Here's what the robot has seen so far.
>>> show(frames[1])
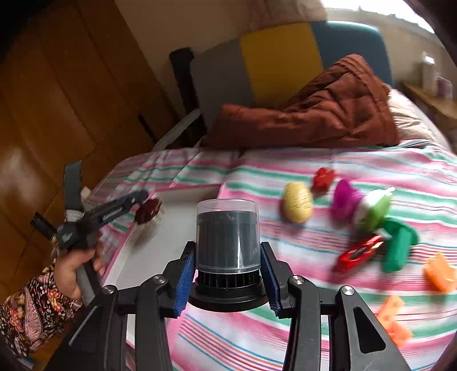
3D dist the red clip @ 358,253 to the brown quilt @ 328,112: 0.293 m
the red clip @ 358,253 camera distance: 0.154 m
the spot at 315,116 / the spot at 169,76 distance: 1.350 m
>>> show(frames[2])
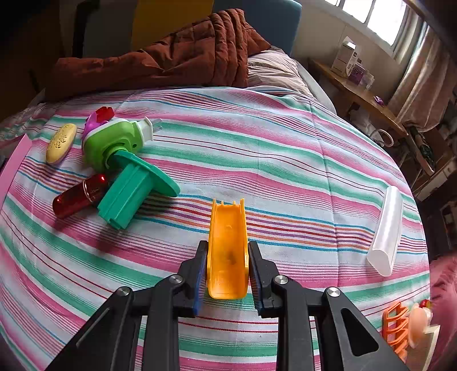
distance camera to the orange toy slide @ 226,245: 0.114 m
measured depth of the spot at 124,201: 0.117 m
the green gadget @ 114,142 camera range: 0.131 m
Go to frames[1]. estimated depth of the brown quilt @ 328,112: 0.295 m
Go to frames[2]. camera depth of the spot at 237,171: 0.182 m
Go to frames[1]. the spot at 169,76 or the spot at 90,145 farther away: The spot at 169,76
